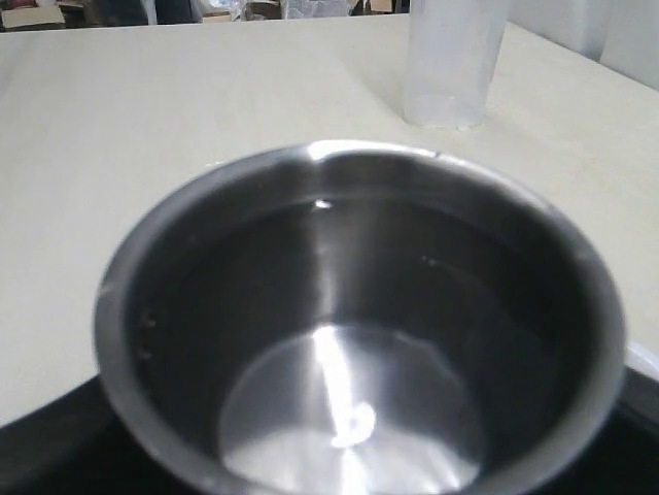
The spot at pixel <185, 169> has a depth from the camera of 13 inches.
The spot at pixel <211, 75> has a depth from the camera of 19 inches.
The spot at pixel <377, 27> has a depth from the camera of 25 inches.
